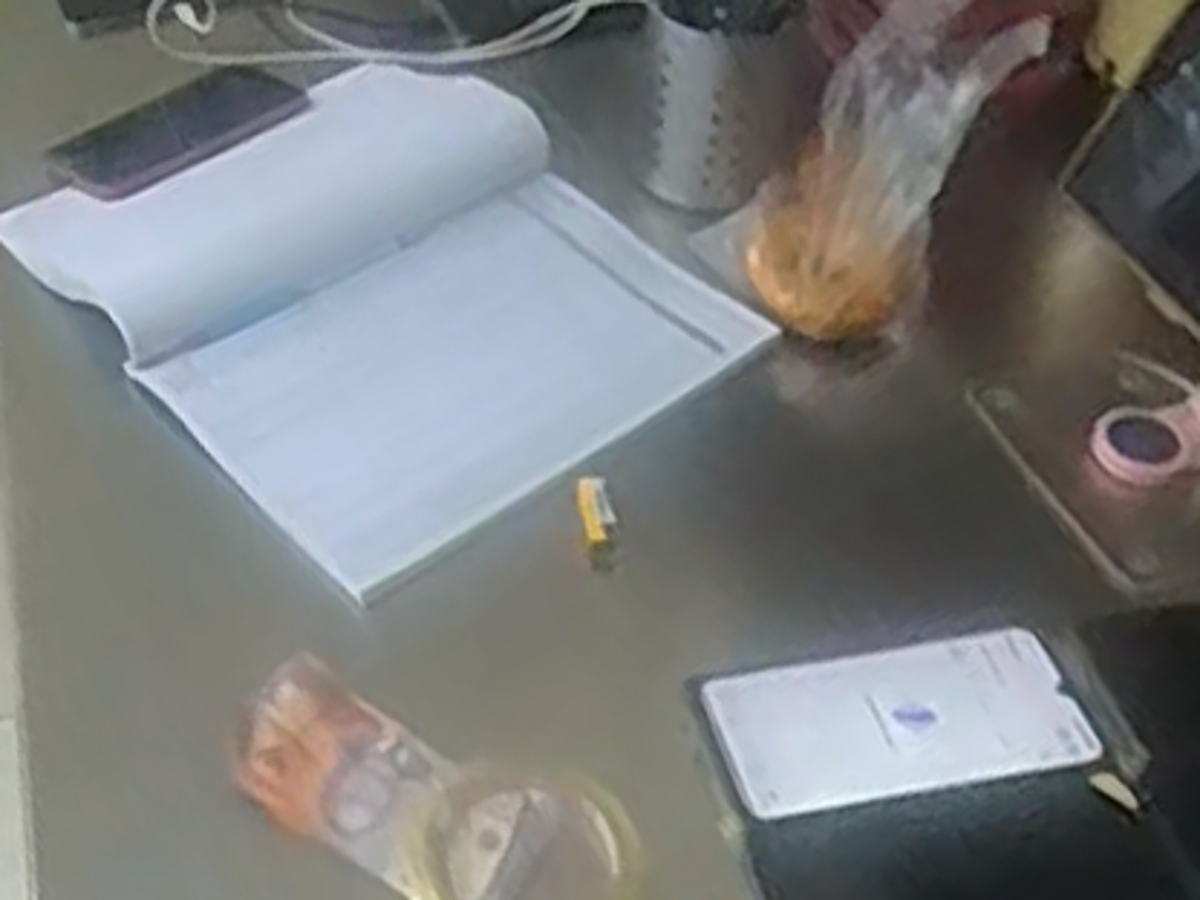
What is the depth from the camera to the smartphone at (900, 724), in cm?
75.2
